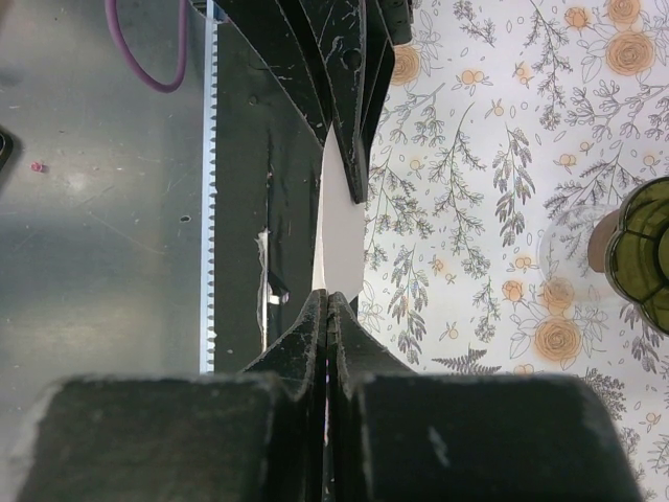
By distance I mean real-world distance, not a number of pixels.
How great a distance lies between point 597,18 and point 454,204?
0.682 feet

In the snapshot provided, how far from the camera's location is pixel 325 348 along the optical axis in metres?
0.096

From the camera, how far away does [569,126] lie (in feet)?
1.196

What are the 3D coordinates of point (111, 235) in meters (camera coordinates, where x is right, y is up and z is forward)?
(-0.226, 0.017, 0.415)

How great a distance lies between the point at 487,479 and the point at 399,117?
1.267 ft

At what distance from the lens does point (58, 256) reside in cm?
42.1

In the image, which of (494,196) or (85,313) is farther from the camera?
(85,313)

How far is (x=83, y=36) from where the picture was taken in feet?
1.391

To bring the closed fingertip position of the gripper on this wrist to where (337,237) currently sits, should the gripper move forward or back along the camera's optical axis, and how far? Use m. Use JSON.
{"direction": "forward", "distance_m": 0.040}

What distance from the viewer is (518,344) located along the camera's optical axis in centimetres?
36.7

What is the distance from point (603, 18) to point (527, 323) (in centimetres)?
28.1

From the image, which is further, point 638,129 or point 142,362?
point 142,362

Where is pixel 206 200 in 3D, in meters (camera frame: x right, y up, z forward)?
(-0.125, 0.051, 0.403)

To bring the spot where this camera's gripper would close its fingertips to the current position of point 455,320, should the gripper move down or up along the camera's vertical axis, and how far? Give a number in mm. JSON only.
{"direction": "down", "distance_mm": 45}

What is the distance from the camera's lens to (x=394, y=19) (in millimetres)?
183

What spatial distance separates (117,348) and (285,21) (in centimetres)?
37.9

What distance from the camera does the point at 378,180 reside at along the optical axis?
0.385 metres

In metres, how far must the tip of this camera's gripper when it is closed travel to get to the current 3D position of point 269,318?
0.255

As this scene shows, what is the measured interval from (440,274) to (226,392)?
0.360 m

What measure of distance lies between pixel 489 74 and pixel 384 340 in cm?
26.4

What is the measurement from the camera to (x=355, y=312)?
0.388 m

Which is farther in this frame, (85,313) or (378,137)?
(85,313)

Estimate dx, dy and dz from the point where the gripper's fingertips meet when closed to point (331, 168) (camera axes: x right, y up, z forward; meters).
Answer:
(0.002, 0.056, 0.038)

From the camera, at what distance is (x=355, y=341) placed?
3.81 inches

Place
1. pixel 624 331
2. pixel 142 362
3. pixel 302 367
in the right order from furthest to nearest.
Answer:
1. pixel 142 362
2. pixel 624 331
3. pixel 302 367

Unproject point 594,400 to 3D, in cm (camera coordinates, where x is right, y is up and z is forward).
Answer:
(2.1, -1.2, 3.3)

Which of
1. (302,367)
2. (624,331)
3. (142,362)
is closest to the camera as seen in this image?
(302,367)
